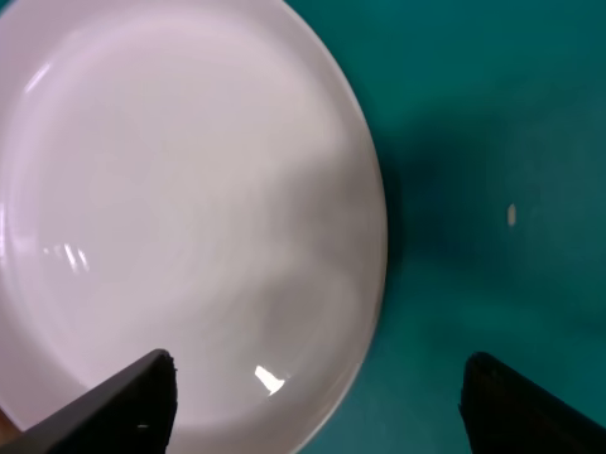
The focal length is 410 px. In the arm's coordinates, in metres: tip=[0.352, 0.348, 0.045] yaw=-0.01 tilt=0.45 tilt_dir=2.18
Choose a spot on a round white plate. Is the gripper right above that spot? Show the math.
Round white plate: pixel (158, 201)
Where the gripper would land: (353, 322)
Error right in the image ≈ -0.080 m
Error up in the image ≈ 0.039 m
Image right, in the arm's axes = (cos(yaw), sin(yaw)) = (cos(-0.01), sin(-0.01)) = (1.000, -0.010)
Image up, in the arm's axes = (-sin(yaw), cos(yaw)) = (0.010, 1.000)
Move = error right · image right + error up · image up = -0.080 · (1.000, -0.010) + 0.039 · (0.010, 1.000) = (-0.080, 0.040) m
Target = tip + move = (0.352, 0.348) + (-0.080, 0.040) = (0.272, 0.388) m
Length of the move = √((-0.080)² + 0.040²) = 0.089 m
Lined up (within 0.02 m)? 0.089 ≥ 0.02, so no
